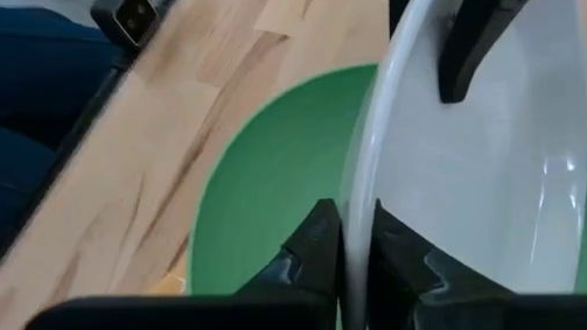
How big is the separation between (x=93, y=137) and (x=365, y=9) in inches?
10.61

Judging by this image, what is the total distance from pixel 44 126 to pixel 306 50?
1.690 ft

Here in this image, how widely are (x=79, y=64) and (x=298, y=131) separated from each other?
0.497 metres

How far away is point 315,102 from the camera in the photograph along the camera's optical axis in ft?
0.817

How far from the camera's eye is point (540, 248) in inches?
6.58

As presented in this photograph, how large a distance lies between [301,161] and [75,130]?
0.214 m

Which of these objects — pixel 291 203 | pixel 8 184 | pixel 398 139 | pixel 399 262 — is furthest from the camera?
pixel 8 184

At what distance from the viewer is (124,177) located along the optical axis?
12.08 inches

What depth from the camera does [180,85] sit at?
1.115 ft

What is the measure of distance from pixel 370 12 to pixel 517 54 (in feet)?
0.702

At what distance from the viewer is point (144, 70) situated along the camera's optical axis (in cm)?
35.3

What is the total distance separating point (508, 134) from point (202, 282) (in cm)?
16.2

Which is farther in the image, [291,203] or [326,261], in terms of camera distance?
[291,203]

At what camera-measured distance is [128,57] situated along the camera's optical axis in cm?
35.9

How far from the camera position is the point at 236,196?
226 mm

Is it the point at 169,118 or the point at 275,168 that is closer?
the point at 275,168

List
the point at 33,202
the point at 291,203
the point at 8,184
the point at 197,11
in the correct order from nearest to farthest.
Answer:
the point at 291,203, the point at 33,202, the point at 197,11, the point at 8,184

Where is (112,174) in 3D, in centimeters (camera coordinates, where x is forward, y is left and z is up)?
(30.9, 14.6, -0.7)

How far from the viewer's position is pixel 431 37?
0.393 ft

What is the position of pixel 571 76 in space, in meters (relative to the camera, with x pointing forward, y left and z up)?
(0.172, -0.132, 0.042)

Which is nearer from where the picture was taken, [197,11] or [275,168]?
[275,168]

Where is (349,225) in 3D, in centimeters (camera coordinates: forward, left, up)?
(7.9, -1.2, -1.3)

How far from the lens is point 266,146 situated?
23.8 centimetres
